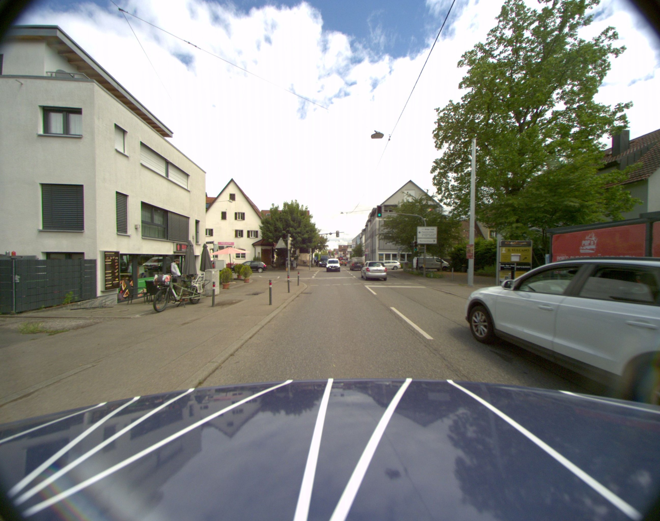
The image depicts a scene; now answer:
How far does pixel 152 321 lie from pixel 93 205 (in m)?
5.53

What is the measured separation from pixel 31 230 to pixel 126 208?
2776 mm

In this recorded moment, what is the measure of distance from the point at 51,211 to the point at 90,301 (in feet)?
11.7

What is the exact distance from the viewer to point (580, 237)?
27.6ft

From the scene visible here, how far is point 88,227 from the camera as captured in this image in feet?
27.5

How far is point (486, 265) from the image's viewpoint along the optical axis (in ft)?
78.0

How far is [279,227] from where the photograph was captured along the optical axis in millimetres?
29194

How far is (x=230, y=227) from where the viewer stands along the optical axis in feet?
108

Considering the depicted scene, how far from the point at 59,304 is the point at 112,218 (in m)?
3.63

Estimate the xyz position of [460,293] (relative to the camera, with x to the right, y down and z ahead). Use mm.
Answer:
(6298, 1470, 11315)

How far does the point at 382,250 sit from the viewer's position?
4337cm

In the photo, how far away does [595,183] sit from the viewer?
40.6 feet

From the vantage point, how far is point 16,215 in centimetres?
817

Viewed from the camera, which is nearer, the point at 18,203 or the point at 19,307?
the point at 19,307

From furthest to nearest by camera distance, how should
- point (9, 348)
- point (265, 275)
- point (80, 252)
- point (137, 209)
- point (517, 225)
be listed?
point (265, 275) > point (517, 225) > point (137, 209) > point (80, 252) > point (9, 348)

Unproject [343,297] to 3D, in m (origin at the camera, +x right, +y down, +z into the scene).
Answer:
(0.55, 1.51, 10.25)

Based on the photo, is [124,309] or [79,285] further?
[124,309]

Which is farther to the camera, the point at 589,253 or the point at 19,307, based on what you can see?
the point at 589,253

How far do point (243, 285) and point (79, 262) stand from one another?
7.59 metres

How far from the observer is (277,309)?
784 centimetres

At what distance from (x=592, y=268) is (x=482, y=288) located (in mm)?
5118

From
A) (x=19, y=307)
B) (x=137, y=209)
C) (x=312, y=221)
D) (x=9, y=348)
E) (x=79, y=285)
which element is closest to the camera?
(x=9, y=348)

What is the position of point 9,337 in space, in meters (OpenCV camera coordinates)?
(-7.06, 1.62, 5.08)
